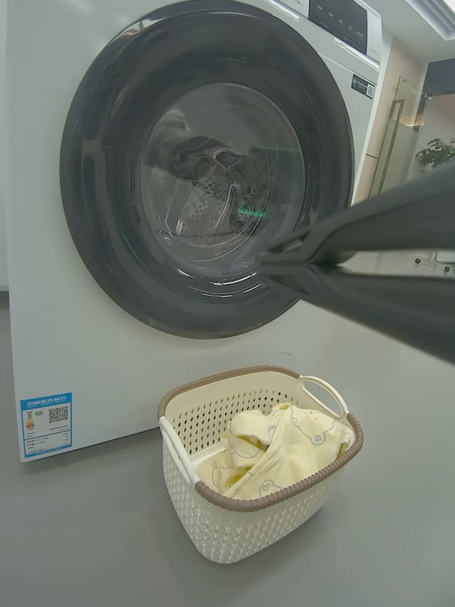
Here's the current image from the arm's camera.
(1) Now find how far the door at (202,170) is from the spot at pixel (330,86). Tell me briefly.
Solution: That's roughly 0.238 m.
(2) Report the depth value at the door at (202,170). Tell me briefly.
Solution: About 0.478 m.
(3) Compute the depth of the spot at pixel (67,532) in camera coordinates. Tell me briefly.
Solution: The spot at pixel (67,532) sits about 0.440 m away.
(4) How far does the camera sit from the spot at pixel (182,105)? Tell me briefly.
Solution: Around 0.407 m.
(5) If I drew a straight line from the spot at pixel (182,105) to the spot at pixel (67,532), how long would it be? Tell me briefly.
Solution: approx 0.610 m
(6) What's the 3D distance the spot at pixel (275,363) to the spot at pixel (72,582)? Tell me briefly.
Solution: Around 0.444 m.
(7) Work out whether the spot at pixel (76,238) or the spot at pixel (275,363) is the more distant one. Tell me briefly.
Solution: Looks like the spot at pixel (275,363).
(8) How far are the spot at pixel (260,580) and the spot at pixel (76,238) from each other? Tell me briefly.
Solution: Close to 0.482 m.
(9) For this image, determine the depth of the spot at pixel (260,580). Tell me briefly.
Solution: Depth: 0.418 m.
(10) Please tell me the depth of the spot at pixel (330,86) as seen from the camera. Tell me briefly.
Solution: It's roughly 0.449 m from the lens.
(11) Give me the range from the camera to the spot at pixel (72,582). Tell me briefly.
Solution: Approximately 0.387 m.
